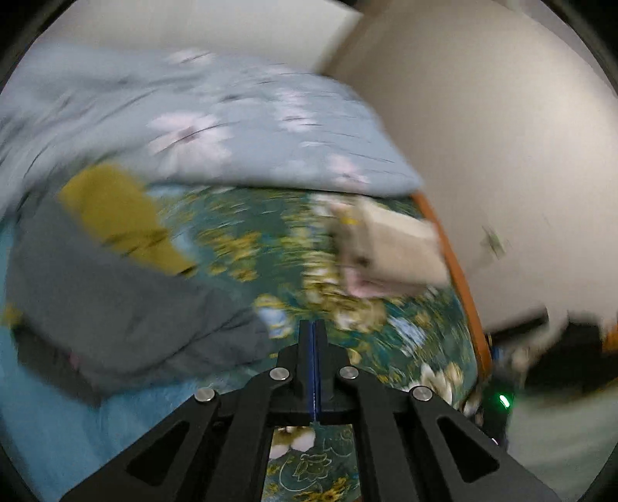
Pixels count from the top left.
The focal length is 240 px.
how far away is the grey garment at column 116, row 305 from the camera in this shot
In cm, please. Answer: Approximately 25.3 centimetres
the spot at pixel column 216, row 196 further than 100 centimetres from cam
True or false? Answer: False
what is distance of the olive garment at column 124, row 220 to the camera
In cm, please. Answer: Approximately 28.8 centimetres
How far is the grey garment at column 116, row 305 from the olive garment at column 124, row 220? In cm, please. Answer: Approximately 13.4 centimetres
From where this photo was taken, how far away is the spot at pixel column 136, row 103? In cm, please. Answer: Approximately 35.9 centimetres
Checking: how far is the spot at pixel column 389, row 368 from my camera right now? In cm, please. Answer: Approximately 47.1 centimetres
